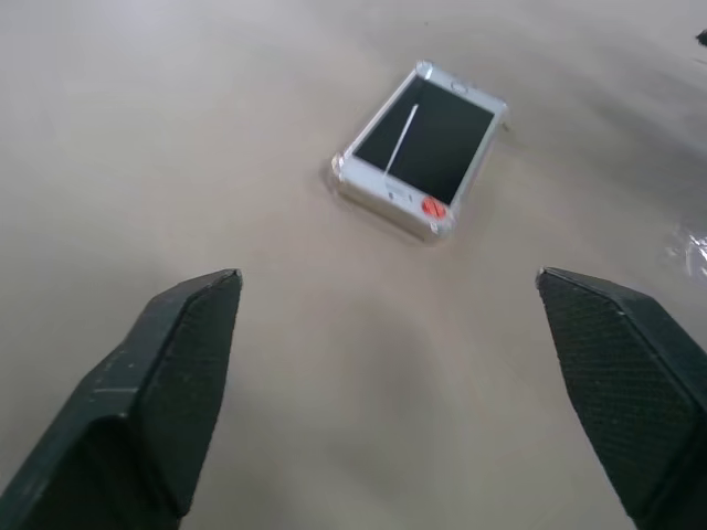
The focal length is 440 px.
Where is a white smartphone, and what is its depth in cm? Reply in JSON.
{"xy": [411, 166], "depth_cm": 19.7}
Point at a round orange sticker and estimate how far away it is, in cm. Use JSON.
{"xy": [433, 209], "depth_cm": 18.5}
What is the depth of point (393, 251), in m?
0.179
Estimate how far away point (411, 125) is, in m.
0.214
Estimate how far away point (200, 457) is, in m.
0.075
